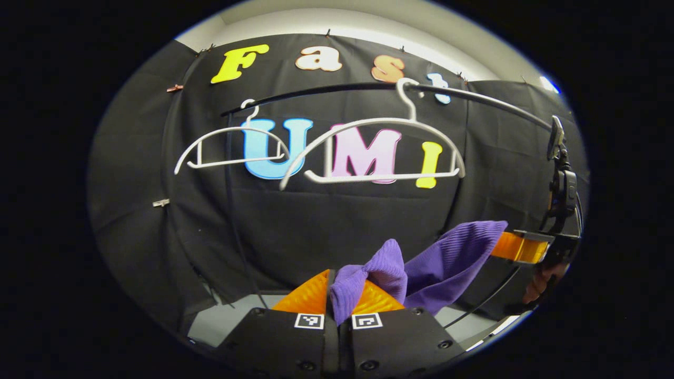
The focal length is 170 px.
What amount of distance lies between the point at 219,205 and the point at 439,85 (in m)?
1.503

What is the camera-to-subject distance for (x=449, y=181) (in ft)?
2.896

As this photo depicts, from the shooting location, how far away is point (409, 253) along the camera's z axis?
96.6 centimetres

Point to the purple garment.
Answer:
(453, 258)

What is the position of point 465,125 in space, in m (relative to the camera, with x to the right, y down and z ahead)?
(0.877, -0.515, 0.802)

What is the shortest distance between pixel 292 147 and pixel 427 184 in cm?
74.1

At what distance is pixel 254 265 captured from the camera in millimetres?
806

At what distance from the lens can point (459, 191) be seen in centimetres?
90.7

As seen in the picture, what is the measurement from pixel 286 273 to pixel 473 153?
1.463 m

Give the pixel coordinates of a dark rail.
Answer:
(473, 96)

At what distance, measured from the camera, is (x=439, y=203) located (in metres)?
0.912

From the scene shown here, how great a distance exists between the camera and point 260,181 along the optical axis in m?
0.681

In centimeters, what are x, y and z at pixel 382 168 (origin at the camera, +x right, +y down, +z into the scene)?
(22.1, -12.7, 78.5)

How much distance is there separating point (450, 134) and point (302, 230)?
106.1 centimetres

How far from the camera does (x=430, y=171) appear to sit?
33.59 inches

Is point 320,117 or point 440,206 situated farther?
point 440,206

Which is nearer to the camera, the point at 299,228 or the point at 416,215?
the point at 299,228

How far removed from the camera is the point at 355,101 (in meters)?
0.692
